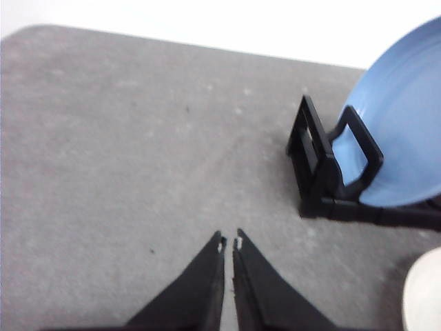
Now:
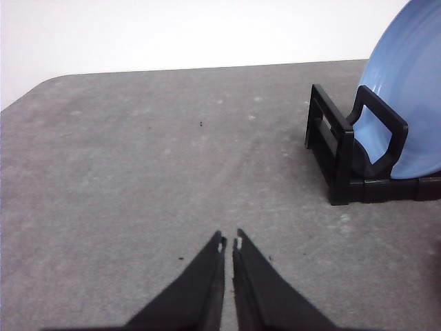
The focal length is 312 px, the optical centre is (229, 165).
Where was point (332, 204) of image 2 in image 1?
[301, 216]
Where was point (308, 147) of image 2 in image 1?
[288, 154]
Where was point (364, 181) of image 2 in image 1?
[334, 201]
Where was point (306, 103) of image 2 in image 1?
[294, 105]
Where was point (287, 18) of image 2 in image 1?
[290, 12]
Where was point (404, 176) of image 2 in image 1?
[371, 203]
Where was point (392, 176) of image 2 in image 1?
[360, 200]
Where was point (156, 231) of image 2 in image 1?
[131, 219]
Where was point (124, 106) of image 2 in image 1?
[110, 74]
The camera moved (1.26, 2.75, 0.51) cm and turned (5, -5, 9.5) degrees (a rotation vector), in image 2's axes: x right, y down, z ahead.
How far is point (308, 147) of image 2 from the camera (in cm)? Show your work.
In image 1: (288, 154)
Lens distortion: small
Without the rotation = (288, 154) rotated by (-5, 5, -9.5) degrees = (316, 169)
Shift in y = 169 - 147 = 22 px
Pixels from centre = 169 - 165 = 4 px
Depth = (focal length * move down - pixels from centre * move ahead) / shift = (312 * 2.75 - 4 * 0.51) / 22 = (858 - 2.04) / 22 = 855.96 / 22 = 38.9 cm
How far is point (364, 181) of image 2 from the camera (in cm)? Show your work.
In image 1: (334, 201)
Lens distortion: small
Without the rotation = (334, 201) rotated by (-5, 5, -9.5) degrees = (374, 209)
Shift in y = 209 - 181 = 28 px
Pixels from centre = 209 - 165 = 44 px
Depth = (focal length * move down - pixels from centre * move ahead) / shift = (312 * 2.75 - 44 * 0.51) / 28 = (858 - 22.44) / 28 = 835.56 / 28 = 29.8 cm
